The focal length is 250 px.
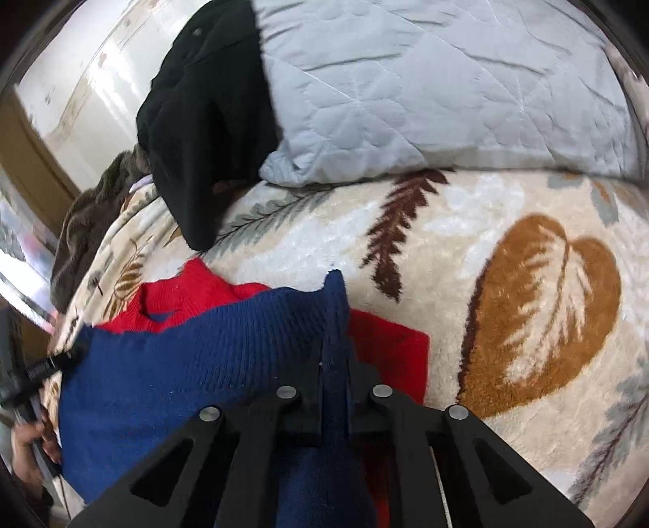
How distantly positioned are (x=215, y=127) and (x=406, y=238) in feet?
0.67

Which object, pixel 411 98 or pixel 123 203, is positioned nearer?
pixel 411 98

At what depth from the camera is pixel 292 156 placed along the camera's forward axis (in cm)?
20.5

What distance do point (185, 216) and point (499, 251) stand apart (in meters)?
0.29

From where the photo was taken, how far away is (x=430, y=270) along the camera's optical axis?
0.15m

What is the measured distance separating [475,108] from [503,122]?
28mm

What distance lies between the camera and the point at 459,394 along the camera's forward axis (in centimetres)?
10.4

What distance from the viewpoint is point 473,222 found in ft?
0.51

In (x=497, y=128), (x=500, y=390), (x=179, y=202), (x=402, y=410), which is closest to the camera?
(x=402, y=410)

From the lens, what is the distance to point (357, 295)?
154 mm

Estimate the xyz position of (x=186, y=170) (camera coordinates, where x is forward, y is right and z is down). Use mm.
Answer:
(203, -143, -107)

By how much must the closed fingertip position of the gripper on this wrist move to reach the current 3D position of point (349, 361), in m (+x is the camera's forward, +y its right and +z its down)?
(-0.031, 0.007, -0.002)

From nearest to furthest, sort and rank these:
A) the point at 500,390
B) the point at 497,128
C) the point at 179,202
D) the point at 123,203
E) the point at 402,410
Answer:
the point at 402,410, the point at 500,390, the point at 497,128, the point at 179,202, the point at 123,203

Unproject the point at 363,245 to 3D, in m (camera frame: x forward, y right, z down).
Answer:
(0.175, 0.024, -0.023)

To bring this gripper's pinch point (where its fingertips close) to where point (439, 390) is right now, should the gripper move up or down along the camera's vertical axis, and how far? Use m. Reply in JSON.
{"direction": "down", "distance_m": 0.021}

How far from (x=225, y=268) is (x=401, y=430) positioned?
200 millimetres

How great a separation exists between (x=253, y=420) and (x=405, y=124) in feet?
0.66

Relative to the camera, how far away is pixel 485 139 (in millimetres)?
149

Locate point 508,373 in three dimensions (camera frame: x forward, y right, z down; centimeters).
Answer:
(9.7, 9.2, 4.9)

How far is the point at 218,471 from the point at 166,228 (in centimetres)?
36.9

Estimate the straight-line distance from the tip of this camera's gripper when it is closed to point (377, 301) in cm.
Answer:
4.0

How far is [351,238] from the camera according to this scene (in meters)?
0.18

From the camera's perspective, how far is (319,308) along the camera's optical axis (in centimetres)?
13.2

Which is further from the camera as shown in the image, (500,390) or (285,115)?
(285,115)

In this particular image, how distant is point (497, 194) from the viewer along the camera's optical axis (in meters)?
0.16

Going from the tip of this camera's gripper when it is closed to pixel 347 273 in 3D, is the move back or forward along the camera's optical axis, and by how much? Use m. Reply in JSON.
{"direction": "forward", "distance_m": 0.036}
